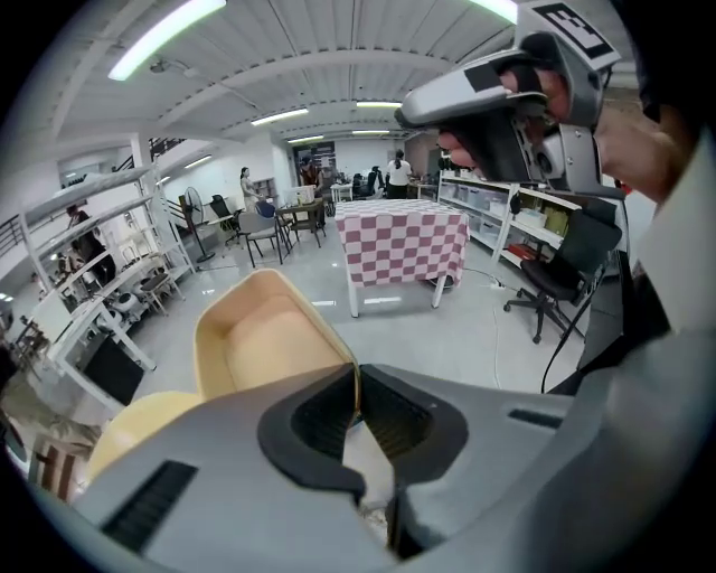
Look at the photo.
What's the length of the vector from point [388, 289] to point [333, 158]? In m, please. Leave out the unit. 5.90
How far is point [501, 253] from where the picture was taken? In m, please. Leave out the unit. 1.86
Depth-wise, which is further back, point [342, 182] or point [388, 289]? point [342, 182]
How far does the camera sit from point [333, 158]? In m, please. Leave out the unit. 5.21
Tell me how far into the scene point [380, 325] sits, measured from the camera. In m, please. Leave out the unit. 1.28
